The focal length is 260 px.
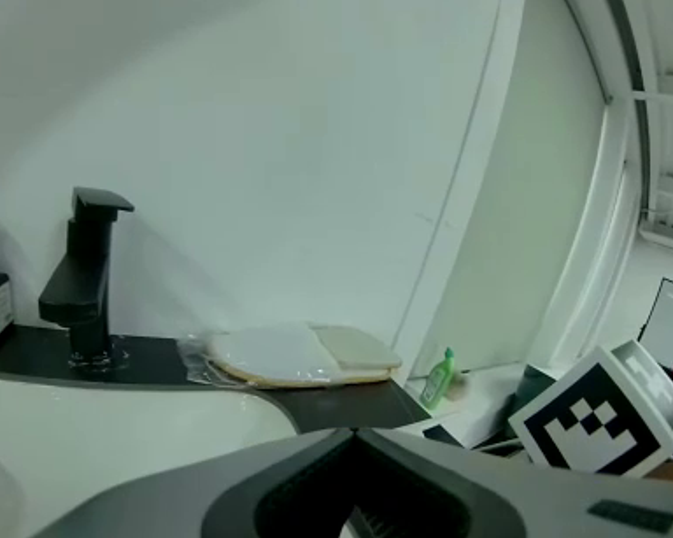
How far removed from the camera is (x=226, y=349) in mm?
316

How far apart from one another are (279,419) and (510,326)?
1.385 m

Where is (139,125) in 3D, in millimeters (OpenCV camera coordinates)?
(-226, -169, 253)

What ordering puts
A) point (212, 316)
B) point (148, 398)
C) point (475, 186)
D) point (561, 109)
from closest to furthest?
point (148, 398), point (212, 316), point (475, 186), point (561, 109)

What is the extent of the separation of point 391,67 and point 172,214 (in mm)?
379

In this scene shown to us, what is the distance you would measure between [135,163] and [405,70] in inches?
15.98

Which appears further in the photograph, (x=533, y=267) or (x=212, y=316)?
(x=533, y=267)

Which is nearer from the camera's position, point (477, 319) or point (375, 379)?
point (375, 379)

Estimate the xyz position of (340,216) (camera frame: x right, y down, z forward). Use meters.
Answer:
(0.006, -0.081, 0.404)

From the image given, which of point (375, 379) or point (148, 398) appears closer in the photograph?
point (148, 398)

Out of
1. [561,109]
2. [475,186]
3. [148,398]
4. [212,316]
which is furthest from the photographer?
[561,109]

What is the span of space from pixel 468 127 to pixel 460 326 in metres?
0.749

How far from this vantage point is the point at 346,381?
13.54 inches

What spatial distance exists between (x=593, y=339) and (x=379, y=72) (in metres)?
3.197

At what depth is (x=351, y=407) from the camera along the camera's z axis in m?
0.306

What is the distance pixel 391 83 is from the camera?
37.0 centimetres

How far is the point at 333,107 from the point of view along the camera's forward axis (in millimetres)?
347

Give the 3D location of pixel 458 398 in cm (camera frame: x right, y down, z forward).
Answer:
(50.3, 53.2, 94.3)

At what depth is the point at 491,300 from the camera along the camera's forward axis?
1.027 metres

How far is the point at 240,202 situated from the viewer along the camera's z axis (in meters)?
0.334

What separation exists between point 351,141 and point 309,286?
22.8 centimetres

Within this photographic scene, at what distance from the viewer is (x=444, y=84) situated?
411 millimetres

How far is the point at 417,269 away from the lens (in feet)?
1.676
